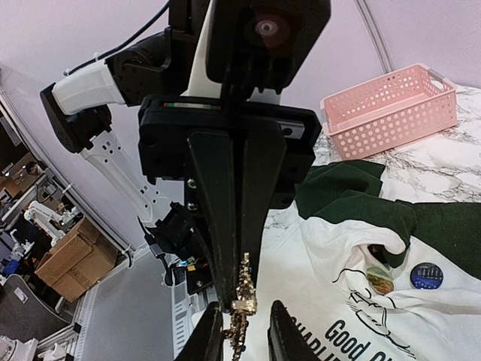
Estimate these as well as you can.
Which half of the photo would a careless crop have to discard to lose the smaller badge at pixel (x=381, y=281), left or right?
right
If the photo were flipped horizontally, which side would the blue round badge at pixel (x=426, y=274) be on, left or right?
left
